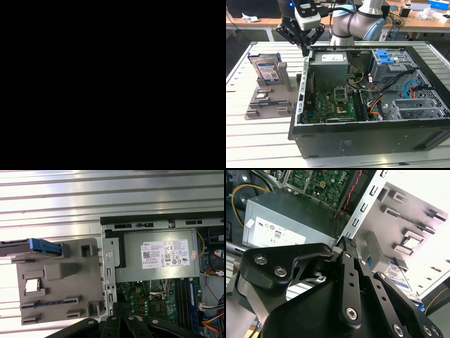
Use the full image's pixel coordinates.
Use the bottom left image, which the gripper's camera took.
Looking at the picture, what's the actual width of the holder at (63, 275)?
A: 45.1 centimeters
B: 21.8 centimeters
B
